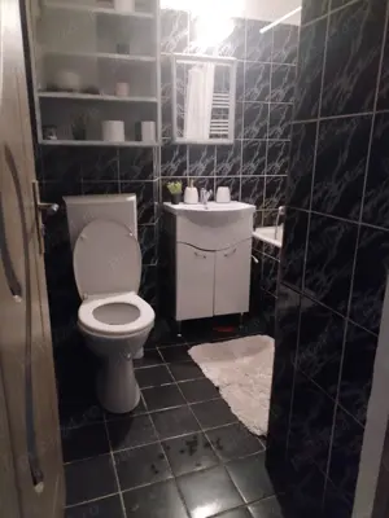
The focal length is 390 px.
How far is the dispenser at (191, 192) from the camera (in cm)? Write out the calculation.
Endpoints: (191, 178), (191, 204)
Physical span ~ 17.3 cm
Span in pixels = 204 - 178 = 26 px
Distance from the camera = focal length * physical span / span in pixels = 390 * 17.3 / 26 = 259.5 cm
